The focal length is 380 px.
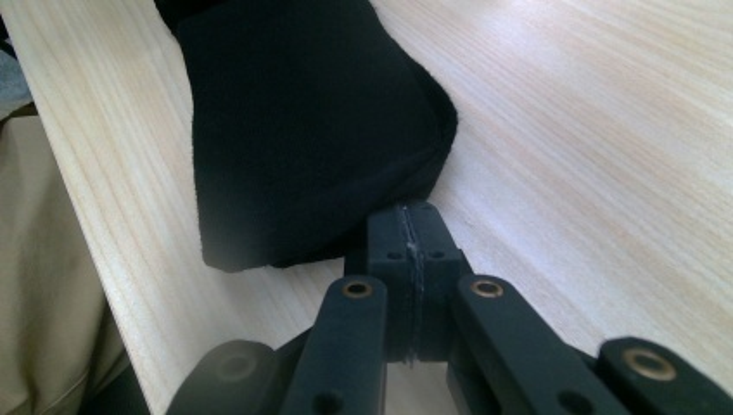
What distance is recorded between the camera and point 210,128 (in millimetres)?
128

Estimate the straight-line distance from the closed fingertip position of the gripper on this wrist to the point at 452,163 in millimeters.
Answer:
31

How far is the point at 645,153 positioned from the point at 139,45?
0.208 metres

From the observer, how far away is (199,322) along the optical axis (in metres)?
0.110

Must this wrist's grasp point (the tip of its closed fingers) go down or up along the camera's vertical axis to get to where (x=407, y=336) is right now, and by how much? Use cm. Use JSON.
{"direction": "down", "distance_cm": 1.8}

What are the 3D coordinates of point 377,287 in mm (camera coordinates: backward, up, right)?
(-67, -14, 2)

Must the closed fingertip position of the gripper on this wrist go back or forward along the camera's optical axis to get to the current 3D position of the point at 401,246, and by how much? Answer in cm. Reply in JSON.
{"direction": "back", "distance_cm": 3.5}

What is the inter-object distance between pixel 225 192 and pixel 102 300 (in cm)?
25.7

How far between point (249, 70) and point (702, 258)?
156 mm

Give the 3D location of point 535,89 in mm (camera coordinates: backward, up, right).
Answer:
(-132, 42, 60)

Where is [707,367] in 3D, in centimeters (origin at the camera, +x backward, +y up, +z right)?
(-8.9, -3.8, 8.1)

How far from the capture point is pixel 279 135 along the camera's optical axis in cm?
11.7

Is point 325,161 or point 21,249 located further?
point 21,249

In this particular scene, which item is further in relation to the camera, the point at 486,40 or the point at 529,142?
the point at 486,40

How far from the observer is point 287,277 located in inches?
4.24

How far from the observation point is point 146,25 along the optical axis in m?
0.179

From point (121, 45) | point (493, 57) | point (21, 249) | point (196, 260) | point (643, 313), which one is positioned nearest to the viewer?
point (643, 313)

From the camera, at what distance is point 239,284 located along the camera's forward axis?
0.113 meters

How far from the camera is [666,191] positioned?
109mm

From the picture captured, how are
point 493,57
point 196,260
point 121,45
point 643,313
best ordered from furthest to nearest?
point 121,45 > point 493,57 > point 196,260 > point 643,313

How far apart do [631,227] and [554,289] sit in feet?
0.098

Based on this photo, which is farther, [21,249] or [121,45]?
[21,249]

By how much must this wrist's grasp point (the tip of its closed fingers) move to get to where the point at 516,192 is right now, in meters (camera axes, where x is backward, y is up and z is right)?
(-0.003, 0.013, 0.037)

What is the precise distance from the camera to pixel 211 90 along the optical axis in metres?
0.142

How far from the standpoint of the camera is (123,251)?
12.4cm

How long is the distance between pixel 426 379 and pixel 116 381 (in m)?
0.349
